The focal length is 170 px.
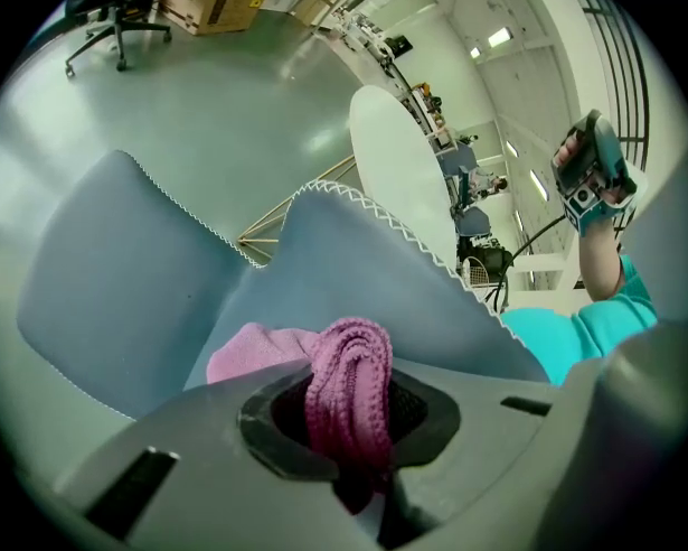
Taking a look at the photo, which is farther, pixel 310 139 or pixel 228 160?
pixel 310 139

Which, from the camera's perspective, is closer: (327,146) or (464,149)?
(327,146)

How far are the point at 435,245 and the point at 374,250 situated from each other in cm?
32.6

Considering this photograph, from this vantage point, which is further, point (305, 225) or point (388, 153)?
point (388, 153)

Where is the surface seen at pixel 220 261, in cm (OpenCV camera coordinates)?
(-21.4, -2.4, 25.5)

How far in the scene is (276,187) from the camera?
2.617ft

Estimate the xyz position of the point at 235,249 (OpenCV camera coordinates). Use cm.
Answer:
(-20.0, -4.8, 27.8)

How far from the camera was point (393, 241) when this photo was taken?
0.108 meters

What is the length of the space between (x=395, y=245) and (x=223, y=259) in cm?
28.8

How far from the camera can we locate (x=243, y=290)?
26.0 centimetres

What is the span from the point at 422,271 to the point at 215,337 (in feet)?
0.990

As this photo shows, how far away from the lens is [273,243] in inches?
30.58

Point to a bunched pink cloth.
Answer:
(346, 377)

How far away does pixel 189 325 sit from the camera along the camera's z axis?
0.702 ft

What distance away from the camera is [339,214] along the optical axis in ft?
0.411

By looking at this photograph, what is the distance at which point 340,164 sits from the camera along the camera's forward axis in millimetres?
381

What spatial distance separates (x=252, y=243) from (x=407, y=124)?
0.728 meters

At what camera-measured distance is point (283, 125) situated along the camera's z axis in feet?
2.637
